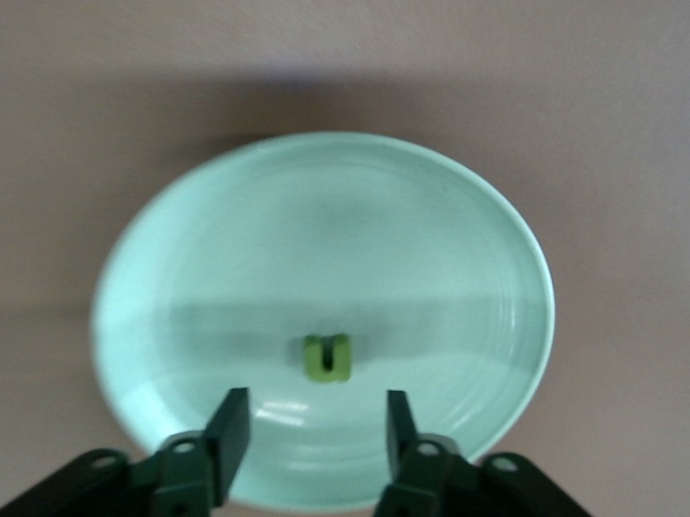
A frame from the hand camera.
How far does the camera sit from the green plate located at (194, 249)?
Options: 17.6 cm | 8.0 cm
17.6 cm
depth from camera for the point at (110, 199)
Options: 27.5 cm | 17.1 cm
17.1 cm
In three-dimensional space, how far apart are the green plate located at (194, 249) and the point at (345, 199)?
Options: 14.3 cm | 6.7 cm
6.7 cm
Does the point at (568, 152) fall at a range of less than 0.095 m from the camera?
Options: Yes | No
No
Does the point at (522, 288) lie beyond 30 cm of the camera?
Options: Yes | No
No
